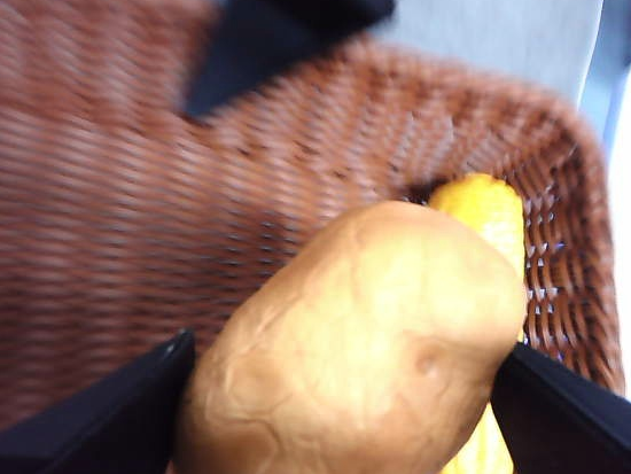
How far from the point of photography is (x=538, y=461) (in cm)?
10.6

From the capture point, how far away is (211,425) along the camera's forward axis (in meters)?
0.103

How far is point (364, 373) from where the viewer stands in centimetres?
9.7

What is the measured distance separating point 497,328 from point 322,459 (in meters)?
0.044

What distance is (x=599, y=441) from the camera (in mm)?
86

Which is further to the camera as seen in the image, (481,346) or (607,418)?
(481,346)

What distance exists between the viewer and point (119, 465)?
0.335 ft

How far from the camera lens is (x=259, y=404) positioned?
99mm

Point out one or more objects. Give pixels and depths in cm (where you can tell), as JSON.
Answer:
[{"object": "potato", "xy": [358, 360], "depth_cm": 9.7}, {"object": "yellow corn cob", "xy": [476, 212]}]

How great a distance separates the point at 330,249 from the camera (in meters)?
0.117

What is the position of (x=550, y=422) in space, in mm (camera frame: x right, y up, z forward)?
(47, -37, 102)

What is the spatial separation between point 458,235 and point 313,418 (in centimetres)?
5.2

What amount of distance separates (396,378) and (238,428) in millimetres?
32

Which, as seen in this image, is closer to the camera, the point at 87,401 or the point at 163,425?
the point at 87,401

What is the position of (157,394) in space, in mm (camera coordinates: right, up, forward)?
(-34, -34, 113)

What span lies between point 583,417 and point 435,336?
2.9cm

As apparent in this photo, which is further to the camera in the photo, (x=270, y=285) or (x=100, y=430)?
(x=270, y=285)

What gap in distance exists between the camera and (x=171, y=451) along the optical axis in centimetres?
12.1
